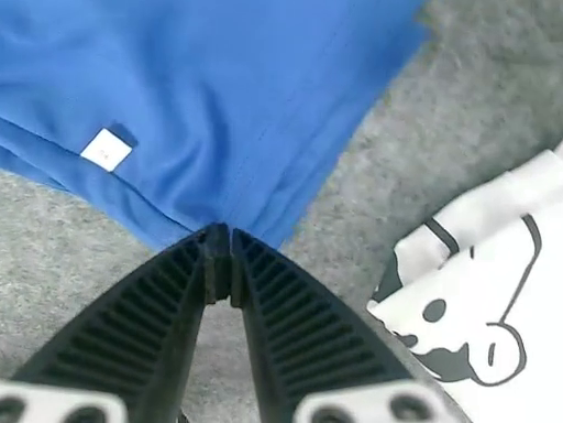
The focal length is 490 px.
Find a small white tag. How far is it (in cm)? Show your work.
Location: (108, 150)
Opposite edges: (91, 141), (120, 162)
Apparent size = √((120 - 91)² + (162 - 141)²) = 36 px
True size ≈ 1.5 cm
Distance = focal length × true size / apparent size = 490 × 1.5 / 36 = 20.4 cm
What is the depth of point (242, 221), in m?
0.23
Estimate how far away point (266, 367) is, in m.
0.09
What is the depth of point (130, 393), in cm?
7.9
